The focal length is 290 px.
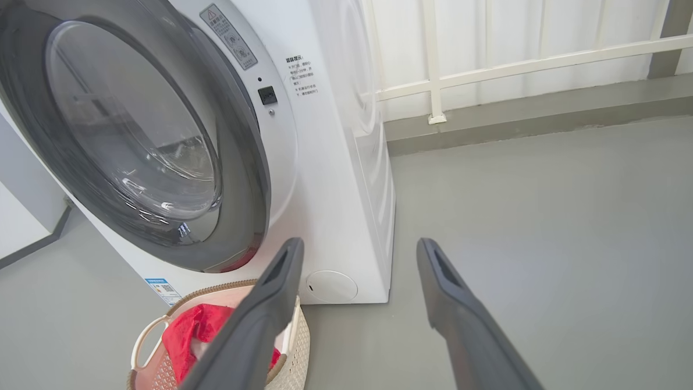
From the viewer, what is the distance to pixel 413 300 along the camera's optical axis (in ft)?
1.82

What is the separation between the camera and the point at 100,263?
103.0 cm

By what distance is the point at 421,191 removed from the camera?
87.2 centimetres

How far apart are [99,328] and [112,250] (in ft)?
1.52

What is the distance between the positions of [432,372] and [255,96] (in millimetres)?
484

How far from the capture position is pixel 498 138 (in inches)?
39.69

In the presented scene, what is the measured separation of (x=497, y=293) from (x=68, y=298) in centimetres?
125.6

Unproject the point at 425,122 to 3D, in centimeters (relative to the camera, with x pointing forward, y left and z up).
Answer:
(111.0, -30.6, 28.2)

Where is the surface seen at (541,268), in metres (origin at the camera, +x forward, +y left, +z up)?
(0.536, -0.377, -0.142)

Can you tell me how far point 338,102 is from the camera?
366mm

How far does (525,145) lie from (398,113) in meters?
0.47

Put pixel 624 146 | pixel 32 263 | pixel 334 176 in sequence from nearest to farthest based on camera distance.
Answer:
pixel 334 176
pixel 624 146
pixel 32 263

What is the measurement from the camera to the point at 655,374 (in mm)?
343

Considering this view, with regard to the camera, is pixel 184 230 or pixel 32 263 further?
pixel 32 263

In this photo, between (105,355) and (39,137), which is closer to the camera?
(39,137)

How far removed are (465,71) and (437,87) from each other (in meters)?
0.11

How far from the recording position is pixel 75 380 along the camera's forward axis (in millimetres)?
598

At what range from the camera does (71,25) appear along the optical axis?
354 mm

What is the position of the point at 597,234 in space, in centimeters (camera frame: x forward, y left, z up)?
(56.7, -52.0, -8.1)

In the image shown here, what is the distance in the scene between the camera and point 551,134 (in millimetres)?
962

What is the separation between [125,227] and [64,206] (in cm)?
143.6

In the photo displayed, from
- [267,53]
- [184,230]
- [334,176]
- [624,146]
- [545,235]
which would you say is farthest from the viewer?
[624,146]

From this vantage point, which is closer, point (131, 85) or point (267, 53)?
point (267, 53)
